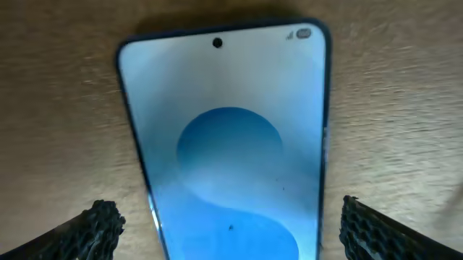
The gripper is lined up with the phone located at (227, 144) once it moves 0.001 m to the left and 0.026 m up.
In the pointing direction, the distance still to close between the jaws and the phone located at (227, 144) is 0.011 m.
